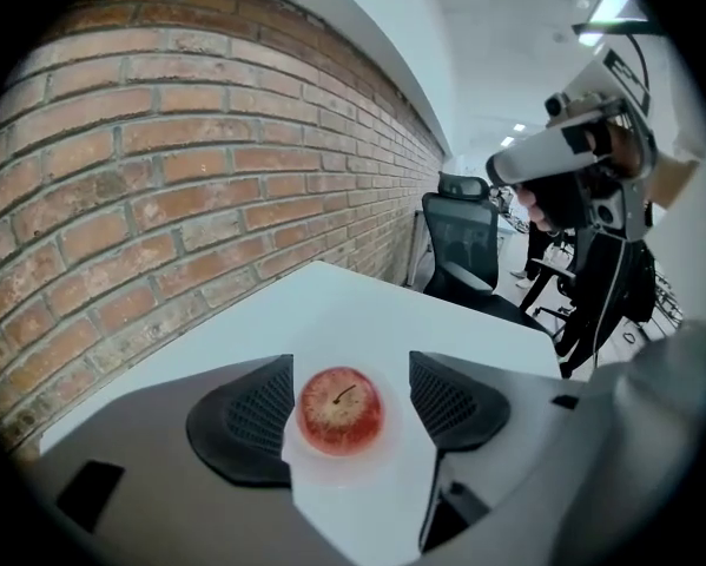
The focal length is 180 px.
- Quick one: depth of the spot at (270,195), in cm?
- 32.4 centimetres
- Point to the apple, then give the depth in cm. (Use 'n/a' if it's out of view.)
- (341,409), 12.1 centimetres
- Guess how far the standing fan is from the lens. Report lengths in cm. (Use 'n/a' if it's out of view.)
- n/a
